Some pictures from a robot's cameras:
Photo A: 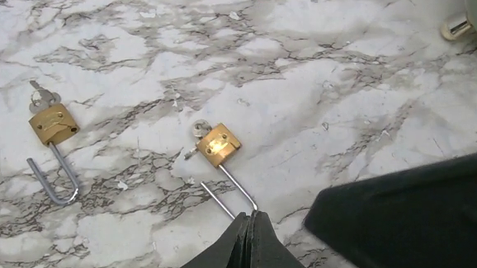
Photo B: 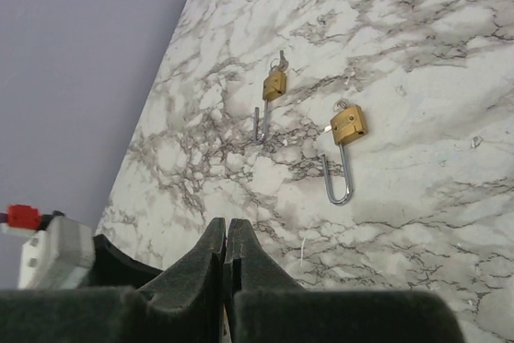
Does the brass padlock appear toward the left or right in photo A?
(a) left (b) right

a

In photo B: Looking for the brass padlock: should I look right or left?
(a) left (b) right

b

